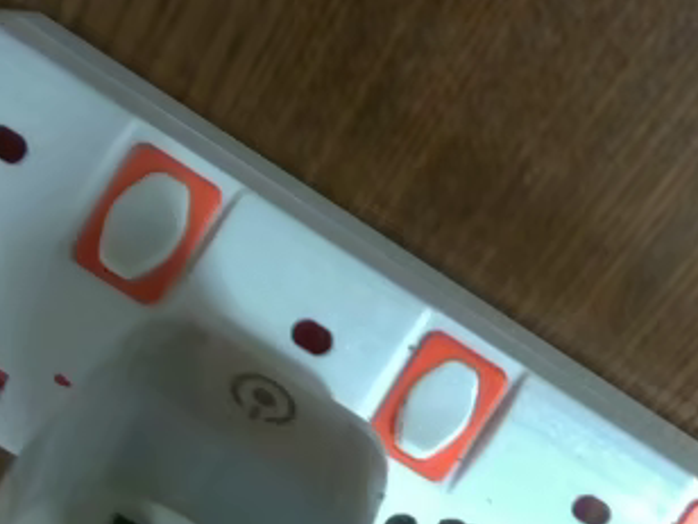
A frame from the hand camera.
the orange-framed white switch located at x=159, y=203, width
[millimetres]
18
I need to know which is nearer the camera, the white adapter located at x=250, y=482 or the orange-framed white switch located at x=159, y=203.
white adapter
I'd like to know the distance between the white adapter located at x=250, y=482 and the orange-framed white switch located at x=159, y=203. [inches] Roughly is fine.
2
